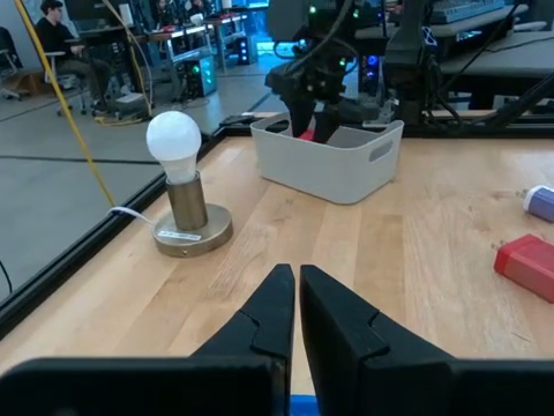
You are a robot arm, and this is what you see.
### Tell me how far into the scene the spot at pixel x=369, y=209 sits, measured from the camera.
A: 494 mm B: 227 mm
A

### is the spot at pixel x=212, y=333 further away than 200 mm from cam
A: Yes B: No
A

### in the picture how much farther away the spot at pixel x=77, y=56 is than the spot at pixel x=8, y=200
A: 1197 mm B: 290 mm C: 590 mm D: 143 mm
A

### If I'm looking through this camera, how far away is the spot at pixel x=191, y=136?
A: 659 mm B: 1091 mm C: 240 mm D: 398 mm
D

